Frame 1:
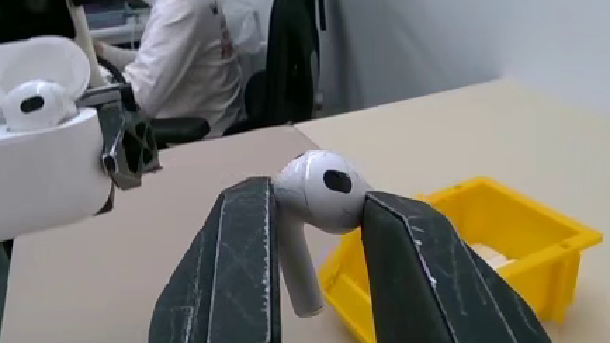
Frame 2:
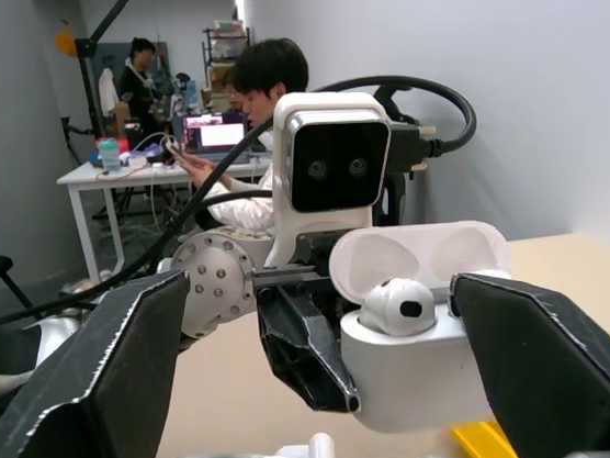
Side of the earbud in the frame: right.
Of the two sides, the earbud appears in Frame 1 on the left.
